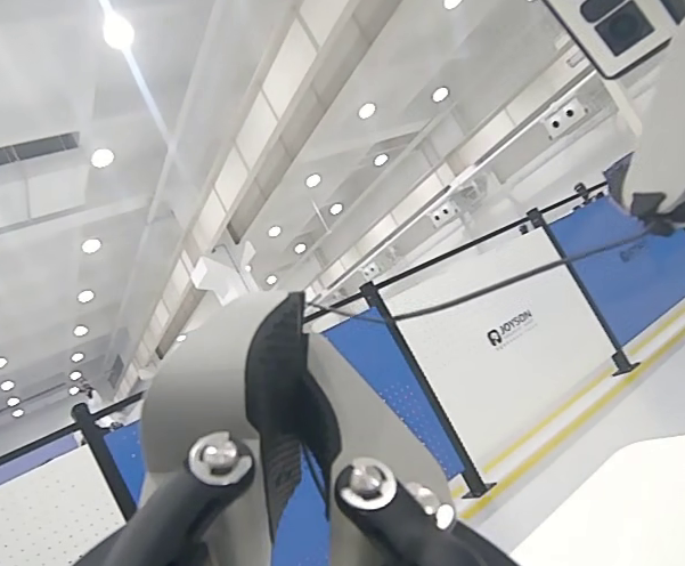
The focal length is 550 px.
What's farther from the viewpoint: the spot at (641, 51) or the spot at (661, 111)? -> spot at (641, 51)
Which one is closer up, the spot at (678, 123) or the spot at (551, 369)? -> spot at (678, 123)
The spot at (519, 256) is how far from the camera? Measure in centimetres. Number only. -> 336
